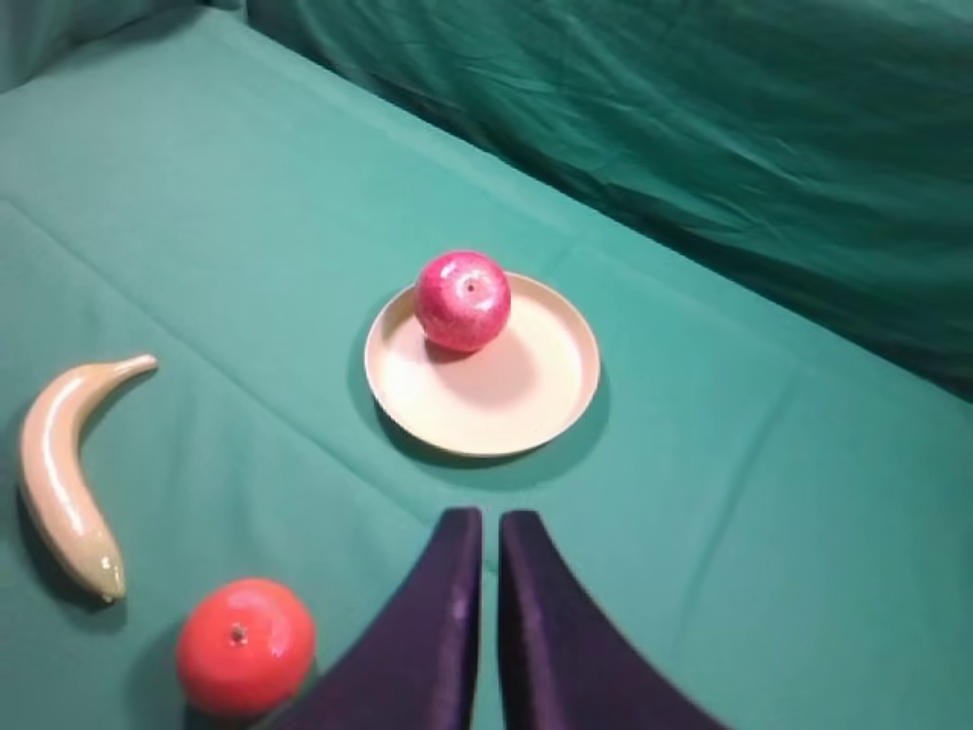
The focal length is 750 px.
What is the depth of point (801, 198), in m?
0.624
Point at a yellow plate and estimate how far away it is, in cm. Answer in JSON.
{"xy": [526, 405], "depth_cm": 57.6}
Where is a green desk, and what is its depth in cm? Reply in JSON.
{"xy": [760, 457], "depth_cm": 56.2}
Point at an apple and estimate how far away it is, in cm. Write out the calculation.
Location: (462, 298)
Opposite edges: (462, 251), (462, 353)
Size in pixels = 353 - 251 = 102 px
Actual size ≈ 7.7 cm
Depth = focal length * actual size / size in pixels = 750 * 7.7 / 102 = 56.6 cm
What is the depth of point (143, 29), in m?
0.886
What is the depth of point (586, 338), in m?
0.604
